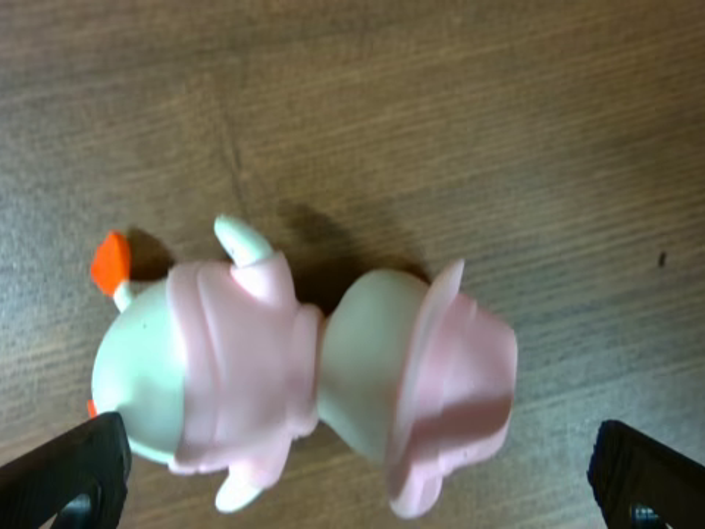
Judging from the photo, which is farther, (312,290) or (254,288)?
(312,290)

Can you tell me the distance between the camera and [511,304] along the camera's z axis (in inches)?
6.29

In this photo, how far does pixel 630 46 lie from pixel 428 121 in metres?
0.07

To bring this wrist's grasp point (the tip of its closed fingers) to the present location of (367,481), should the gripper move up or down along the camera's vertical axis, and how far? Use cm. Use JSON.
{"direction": "down", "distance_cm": 3.9}

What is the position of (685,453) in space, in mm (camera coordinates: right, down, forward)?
(125, 71, 174)

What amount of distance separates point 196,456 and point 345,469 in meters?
0.06

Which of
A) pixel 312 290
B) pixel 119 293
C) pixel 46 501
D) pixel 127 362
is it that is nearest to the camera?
pixel 46 501

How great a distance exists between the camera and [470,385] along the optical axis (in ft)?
0.35

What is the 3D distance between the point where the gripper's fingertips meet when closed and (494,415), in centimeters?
3.4

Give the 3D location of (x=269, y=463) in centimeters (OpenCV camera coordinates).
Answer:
(-2.1, 5.1, 12.4)

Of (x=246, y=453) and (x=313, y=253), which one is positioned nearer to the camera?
(x=246, y=453)

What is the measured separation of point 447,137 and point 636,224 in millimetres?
74

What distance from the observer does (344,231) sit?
0.496 ft

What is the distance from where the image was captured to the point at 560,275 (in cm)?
16.1

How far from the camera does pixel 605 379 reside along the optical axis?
6.57 inches

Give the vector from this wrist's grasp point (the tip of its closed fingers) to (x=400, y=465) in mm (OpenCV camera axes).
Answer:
(7, 9, 9)

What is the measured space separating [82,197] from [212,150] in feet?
0.13

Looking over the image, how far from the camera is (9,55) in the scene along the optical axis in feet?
0.45

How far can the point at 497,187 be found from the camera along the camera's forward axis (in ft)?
0.51

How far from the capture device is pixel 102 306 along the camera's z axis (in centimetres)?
14.6

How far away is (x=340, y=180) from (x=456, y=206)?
0.127 feet

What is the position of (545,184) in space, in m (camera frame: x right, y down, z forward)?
(0.065, -0.027, 0.156)

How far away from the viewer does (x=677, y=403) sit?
6.74 inches

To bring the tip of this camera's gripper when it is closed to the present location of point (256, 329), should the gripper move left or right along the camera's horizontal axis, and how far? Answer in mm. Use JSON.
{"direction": "left", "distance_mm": 26}

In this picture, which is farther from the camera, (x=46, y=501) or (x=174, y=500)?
(x=174, y=500)

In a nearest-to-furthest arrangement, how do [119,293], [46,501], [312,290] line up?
[46,501] < [119,293] < [312,290]

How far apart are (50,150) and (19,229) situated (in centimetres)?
2.5
